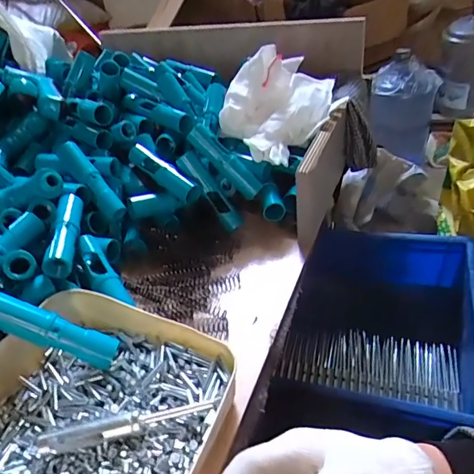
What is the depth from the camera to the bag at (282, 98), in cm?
61.8
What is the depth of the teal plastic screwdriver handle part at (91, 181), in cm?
54.7
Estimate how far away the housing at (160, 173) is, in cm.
58.0
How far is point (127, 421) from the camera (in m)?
0.320
